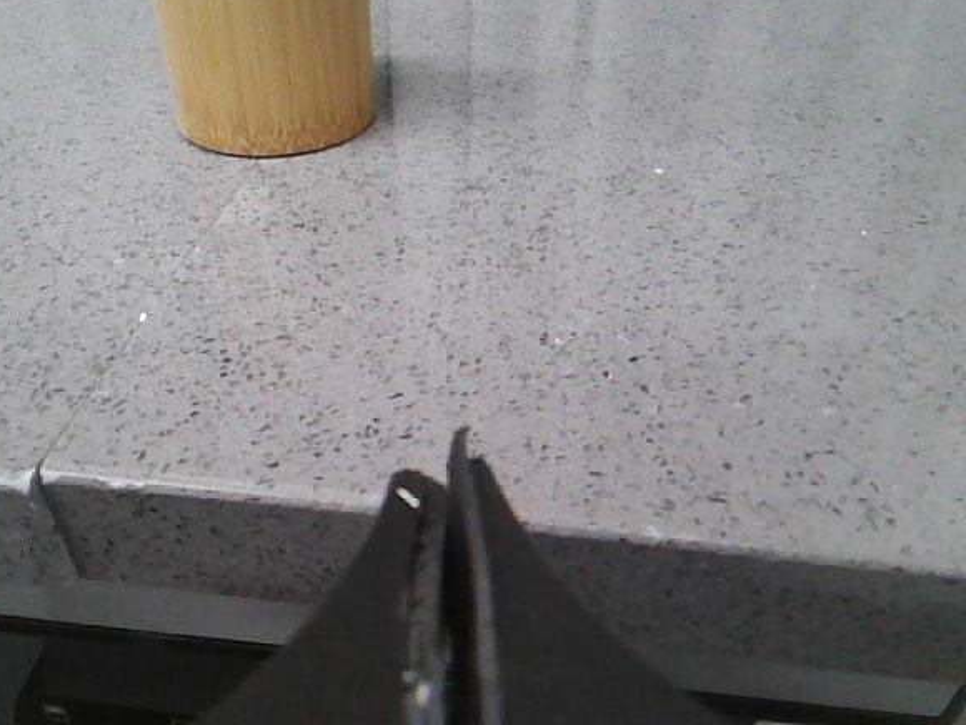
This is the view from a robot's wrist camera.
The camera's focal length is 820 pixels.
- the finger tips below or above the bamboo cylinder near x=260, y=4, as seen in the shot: below
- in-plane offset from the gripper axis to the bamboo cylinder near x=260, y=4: left 6.0 cm and up 6.8 cm
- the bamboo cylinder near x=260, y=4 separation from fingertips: 21.6 cm
